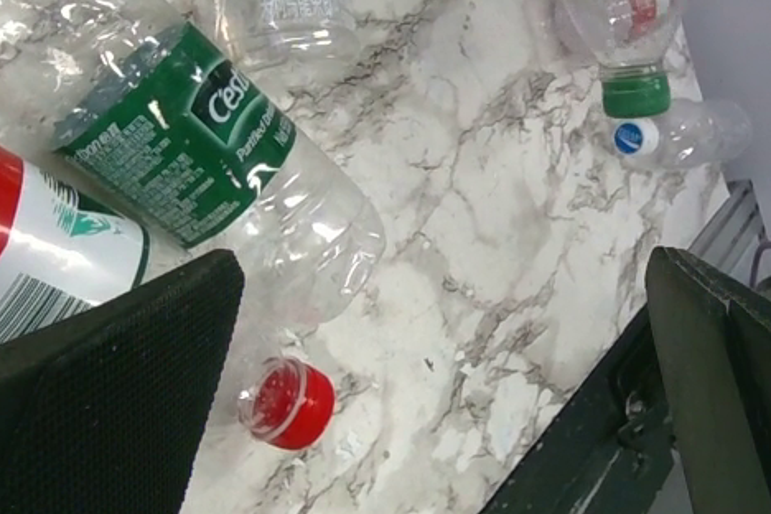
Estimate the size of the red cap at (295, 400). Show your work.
Actual size ≈ 3.1 cm
Edges: (279, 448), (307, 365)
Size in pixels = √((307 − 279)² + (448 − 365)²) = 88 px
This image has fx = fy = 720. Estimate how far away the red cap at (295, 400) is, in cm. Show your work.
Distance = focal length × actual size ÷ size in pixels = 720 × 3.1 ÷ 88 = 25.4 cm
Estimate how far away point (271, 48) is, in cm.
27.1
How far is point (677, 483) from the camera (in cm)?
58.9
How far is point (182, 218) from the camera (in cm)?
24.3
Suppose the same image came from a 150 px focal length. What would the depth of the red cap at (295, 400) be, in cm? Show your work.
Distance = focal length × actual size ÷ size in pixels = 150 × 3.1 ÷ 88 = 5.3 cm
